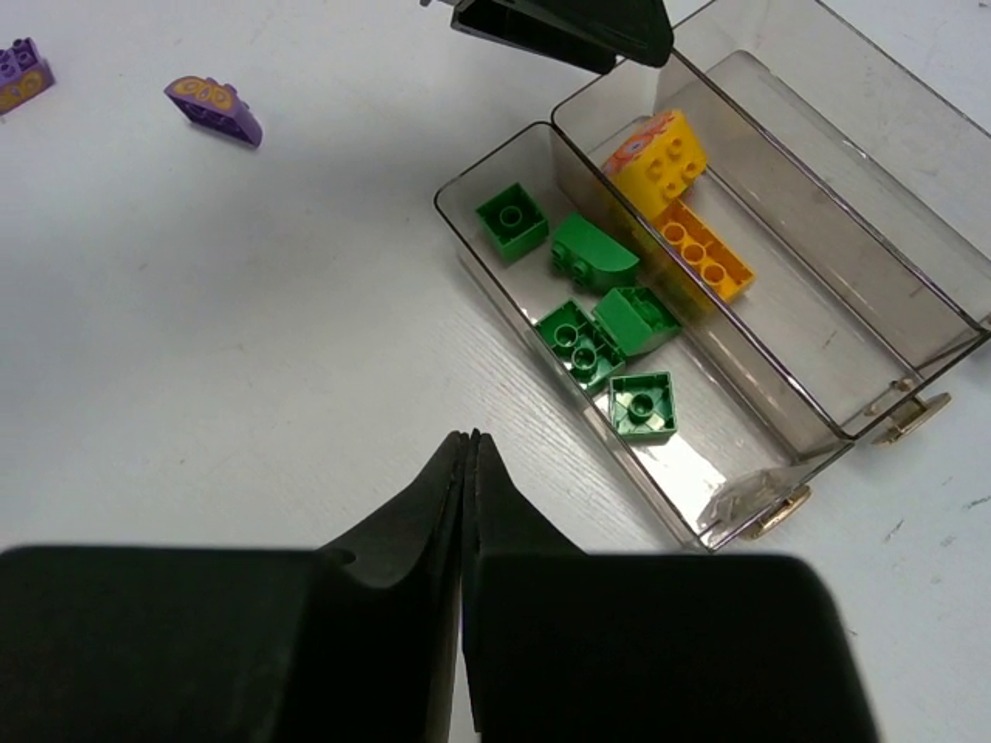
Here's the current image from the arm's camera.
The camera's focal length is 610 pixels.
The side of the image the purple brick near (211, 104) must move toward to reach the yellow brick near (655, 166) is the right.
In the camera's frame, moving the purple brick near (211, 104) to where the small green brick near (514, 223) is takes 20.2 centimetres right, 9.4 centimetres down and 4.8 centimetres back.
